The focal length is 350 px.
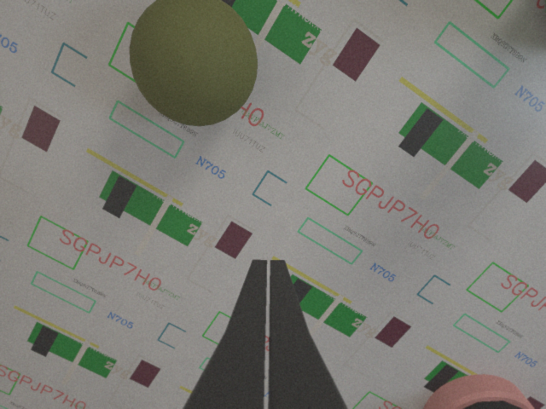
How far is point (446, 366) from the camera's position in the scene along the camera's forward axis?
0.294 m

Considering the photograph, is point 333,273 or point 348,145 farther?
point 333,273

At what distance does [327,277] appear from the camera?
0.878 feet

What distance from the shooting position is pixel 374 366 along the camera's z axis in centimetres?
29.5

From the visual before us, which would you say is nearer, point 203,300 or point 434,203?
point 434,203

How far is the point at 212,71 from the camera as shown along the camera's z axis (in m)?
0.162

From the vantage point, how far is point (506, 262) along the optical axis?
0.858ft

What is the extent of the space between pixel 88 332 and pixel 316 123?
0.248 meters

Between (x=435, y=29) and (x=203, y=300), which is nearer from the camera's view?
(x=435, y=29)

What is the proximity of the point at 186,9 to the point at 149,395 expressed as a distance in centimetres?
30.7

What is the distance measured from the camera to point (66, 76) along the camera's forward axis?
0.732 ft

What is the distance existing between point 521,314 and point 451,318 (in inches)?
2.15

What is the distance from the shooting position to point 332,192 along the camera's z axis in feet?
0.805

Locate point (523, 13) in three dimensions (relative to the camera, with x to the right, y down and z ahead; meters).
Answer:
(0.150, -0.114, 0.208)

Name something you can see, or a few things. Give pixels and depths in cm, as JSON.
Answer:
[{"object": "ball", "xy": [193, 60], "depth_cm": 15.7}]

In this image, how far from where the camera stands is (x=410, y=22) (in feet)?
0.690

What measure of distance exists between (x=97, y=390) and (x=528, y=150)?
39.1 cm

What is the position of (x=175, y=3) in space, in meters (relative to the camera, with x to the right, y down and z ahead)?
(-0.045, -0.092, 0.159)
